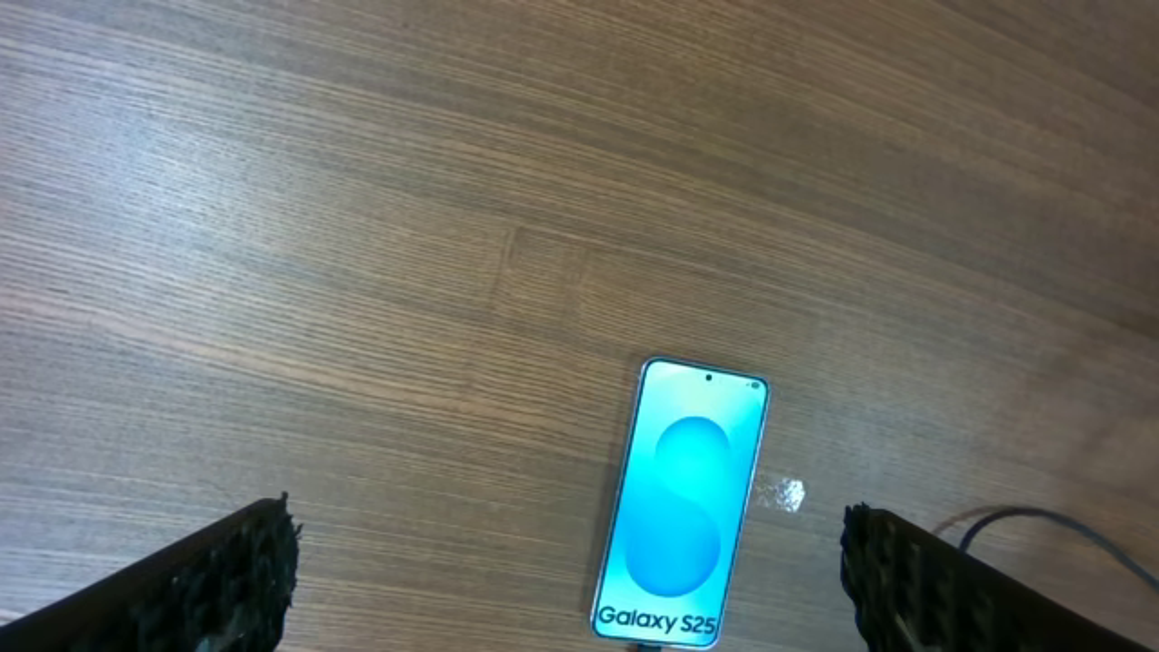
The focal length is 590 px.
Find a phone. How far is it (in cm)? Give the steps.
Pixel: (701, 404)
Opposite edges: (618, 493), (742, 519)
Size in the image = √((742 - 618)² + (519 - 493)²) = 127 px
Real size ≈ 6.8 cm
Distance = focal length × real size / size in the image = 590 × 6.8 / 127 = 31.6 cm
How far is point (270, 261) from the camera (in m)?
0.268
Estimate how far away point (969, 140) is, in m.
0.336
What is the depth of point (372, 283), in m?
0.277
